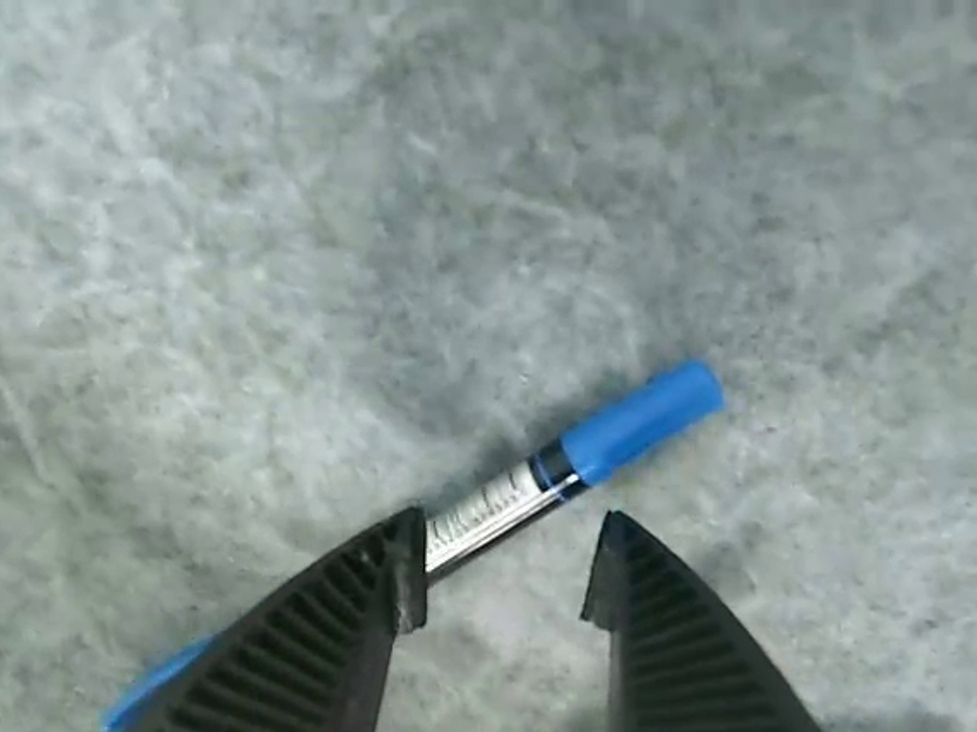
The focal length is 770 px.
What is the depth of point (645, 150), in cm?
11.8
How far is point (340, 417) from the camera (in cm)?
13.7
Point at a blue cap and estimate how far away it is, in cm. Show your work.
Position in the image: (677, 398)
Edge pixels: (572, 463), (714, 376)
Apparent span = sqrt((714 - 572)**2 + (463 - 376)**2) = 167 px
Actual span ~ 2.6 cm
Distance from the camera = focal length * actual span / apparent span = 770 * 2.6 / 167 = 12.0 cm
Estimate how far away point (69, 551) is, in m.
0.151
